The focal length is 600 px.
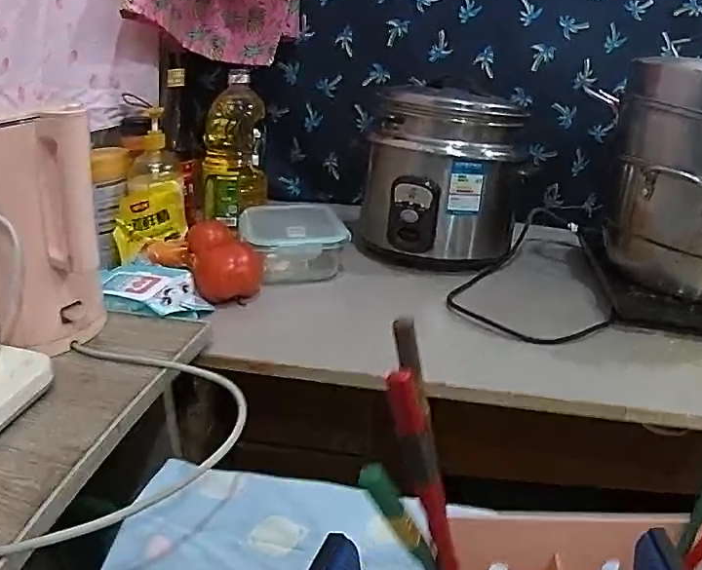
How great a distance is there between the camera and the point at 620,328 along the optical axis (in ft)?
2.408

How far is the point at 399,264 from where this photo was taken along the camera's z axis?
0.918 metres

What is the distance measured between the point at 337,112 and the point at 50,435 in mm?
862

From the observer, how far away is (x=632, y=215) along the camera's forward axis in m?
0.751

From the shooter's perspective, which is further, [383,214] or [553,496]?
[553,496]

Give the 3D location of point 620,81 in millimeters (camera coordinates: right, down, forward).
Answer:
(466, -391, 975)

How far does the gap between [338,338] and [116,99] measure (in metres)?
0.641

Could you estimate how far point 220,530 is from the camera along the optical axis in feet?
1.428

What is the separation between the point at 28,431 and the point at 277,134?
0.876m

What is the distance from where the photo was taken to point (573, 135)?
1.051 meters

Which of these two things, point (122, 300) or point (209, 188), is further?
point (209, 188)

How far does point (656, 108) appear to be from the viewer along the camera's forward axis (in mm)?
686

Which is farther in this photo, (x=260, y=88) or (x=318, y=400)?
(x=260, y=88)

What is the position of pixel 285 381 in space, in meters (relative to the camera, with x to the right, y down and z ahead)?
(-0.085, 0.120, 0.756)

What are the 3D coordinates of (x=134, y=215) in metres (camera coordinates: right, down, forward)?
(-0.311, -0.105, 0.815)

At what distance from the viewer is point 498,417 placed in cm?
69.6

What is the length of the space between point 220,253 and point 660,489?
0.671 m

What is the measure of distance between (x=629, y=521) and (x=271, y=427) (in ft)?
1.970

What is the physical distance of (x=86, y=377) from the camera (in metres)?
0.537

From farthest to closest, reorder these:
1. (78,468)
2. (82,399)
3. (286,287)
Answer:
(286,287) > (82,399) > (78,468)

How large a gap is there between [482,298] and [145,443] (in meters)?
0.475

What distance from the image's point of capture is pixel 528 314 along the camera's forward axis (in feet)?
2.508

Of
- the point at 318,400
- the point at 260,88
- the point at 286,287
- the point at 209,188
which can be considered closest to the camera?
the point at 318,400
